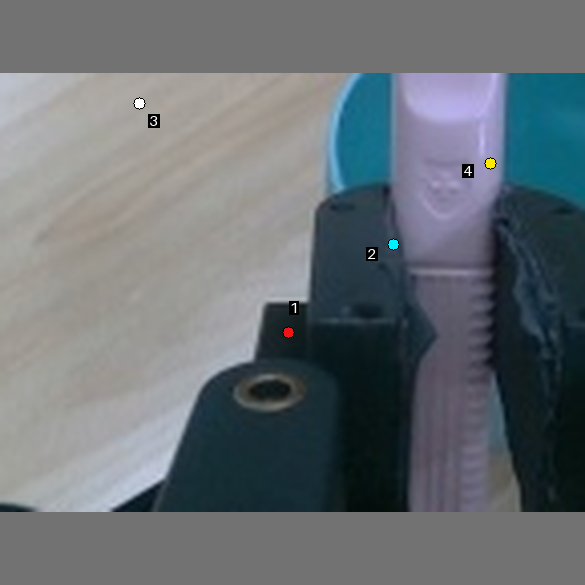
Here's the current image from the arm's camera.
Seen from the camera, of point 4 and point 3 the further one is point 3.
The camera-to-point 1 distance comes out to 0.095 m.
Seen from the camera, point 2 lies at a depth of 0.094 m.
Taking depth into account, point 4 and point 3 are 0.245 m apart.
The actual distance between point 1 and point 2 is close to 0.015 m.
